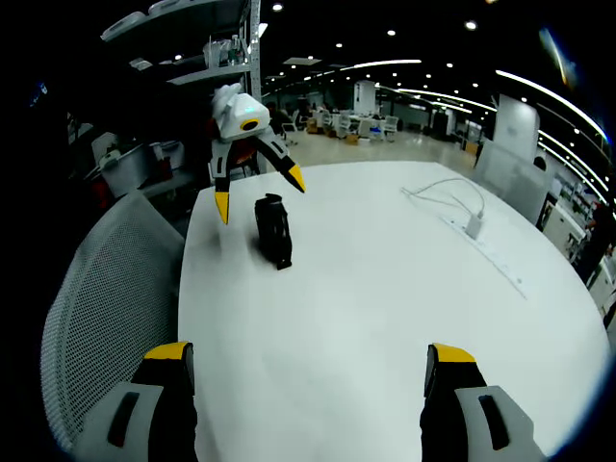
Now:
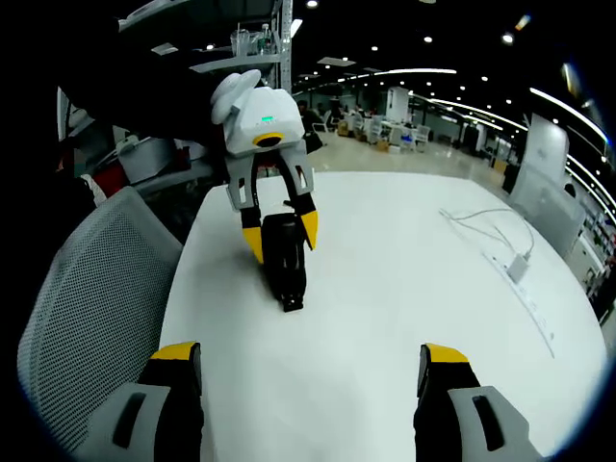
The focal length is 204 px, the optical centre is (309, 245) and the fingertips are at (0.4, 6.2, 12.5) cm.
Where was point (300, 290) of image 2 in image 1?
[288, 254]
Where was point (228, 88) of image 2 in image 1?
[223, 93]
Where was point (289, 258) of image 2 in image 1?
[278, 226]
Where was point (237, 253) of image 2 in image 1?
[234, 236]
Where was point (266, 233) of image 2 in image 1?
[259, 212]
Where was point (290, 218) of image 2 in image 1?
[274, 199]
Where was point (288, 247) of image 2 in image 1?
[276, 219]
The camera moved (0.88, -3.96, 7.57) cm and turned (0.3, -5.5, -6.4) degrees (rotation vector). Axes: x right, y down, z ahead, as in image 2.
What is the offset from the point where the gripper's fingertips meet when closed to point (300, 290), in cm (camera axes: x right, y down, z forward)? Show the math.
Same point in image 1: (288, 254)
Lens distortion: small
Corrected for the turn = (288, 254) rotated by (-0.3, 5.5, 6.4) degrees = (307, 254)
Parallax in y = 254 - 290 = -36 px
Pixels from centre = 254 - 245 = 9 px
Depth = (focal length * move down - pixels from centre * move ahead) / parallax = (204 * (-3.96) - 9 * 7.57) / (-36) = (-807.84 - 68.13) / (-36) = -875.97 / (-36) = 24.3 cm
Right of the camera = (x - centre x) * depth / focal length = (300 - 309) * 24.3 / 204 = -1.1 cm
Down from the camera = (y - centre y) * depth / focal length = (290 - 245) * 24.3 / 204 = 5.4 cm
From the fingertips = (right, down, depth) - fingertips = (-1.1, 5.4, 24.3) - (0.4, 6.2, 12.5) = (-1.5, -0.8, 11.8) cm
Would the fingertips close on that exact spot? no
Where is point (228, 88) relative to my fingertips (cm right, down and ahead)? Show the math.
Same point in image 1: (223, 93)
Lens distortion: too large to triangulate
Depth by eye ~ 13.8 cm
Right of the camera ~ -7.6 cm
Down from the camera ~ -14.9 cm
From the fingertips = (right, down, depth) - fingertips = (-7.6, -14.9, 13.8) - (0.4, 6.2, 12.5) = (-8.0, -21.1, 1.3) cm
Would the fingertips close on that exact spot? no
